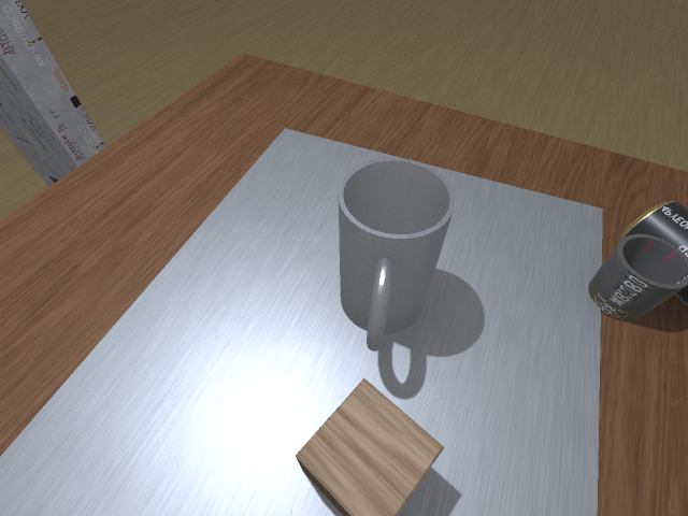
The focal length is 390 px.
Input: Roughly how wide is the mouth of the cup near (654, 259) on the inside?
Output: around 4 cm
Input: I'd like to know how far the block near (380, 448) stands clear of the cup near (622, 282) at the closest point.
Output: around 19 cm
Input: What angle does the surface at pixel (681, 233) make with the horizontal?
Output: around 32°
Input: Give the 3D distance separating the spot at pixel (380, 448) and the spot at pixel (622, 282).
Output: around 22 cm
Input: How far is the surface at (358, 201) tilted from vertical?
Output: around 0°
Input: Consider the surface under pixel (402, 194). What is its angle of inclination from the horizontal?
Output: around 90°
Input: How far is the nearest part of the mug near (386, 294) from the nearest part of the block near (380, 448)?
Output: around 2 cm
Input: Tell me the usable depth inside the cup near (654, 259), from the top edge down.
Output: around 4 cm
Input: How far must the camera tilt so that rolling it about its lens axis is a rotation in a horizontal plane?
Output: around 38°
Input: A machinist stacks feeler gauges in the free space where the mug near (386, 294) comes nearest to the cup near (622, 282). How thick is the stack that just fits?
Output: around 13 cm
